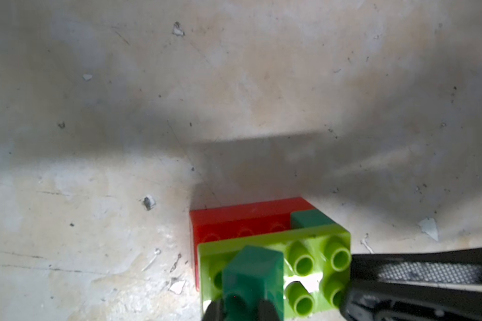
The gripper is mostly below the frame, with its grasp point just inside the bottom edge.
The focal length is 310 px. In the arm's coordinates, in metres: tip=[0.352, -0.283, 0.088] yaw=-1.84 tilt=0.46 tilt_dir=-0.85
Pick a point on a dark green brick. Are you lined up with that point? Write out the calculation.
Dark green brick: at (252, 269)
Where the gripper would land: (228, 276)
Offset right in the image ≈ 0.003 m
Offset up in the image ≈ 0.013 m
Image right, in the arm's axes = (cos(yaw), sin(yaw)) = (cos(-1.84), sin(-1.84)) = (-0.266, -0.964)
Image up, in the arm's axes = (-sin(yaw), cos(yaw)) = (0.964, -0.266)
Move = offset right · image right + offset up · image up = 0.003 · (-0.266, -0.964) + 0.013 · (0.964, -0.266) = (0.012, -0.006) m
Goal = tip + move = (0.352, -0.283) + (0.012, -0.006) = (0.364, -0.289) m
Distance to move = √(0.012² + (-0.006)²) = 0.013 m
Lined up (within 0.02 m)? 0.013 < 0.02, so yes
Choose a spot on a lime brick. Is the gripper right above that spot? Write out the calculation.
Lime brick: at (314, 264)
Where the gripper would land: (228, 276)
Offset right in the image ≈ 0.035 m
Offset up in the image ≈ 0.000 m
Image right, in the arm's axes = (cos(yaw), sin(yaw)) = (cos(-1.84), sin(-1.84)) = (-0.266, -0.964)
Image up, in the arm's axes = (-sin(yaw), cos(yaw)) = (0.964, -0.266)
Move = offset right · image right + offset up · image up = 0.035 · (-0.266, -0.964) + 0.000 · (0.964, -0.266) = (-0.009, -0.034) m
Goal = tip + move = (0.352, -0.283) + (-0.009, -0.034) = (0.343, -0.317) m
Distance to move = √((-0.009)² + (-0.034)²) = 0.035 m
Lined up (within 0.02 m)? 0.035 ≥ 0.02, so no
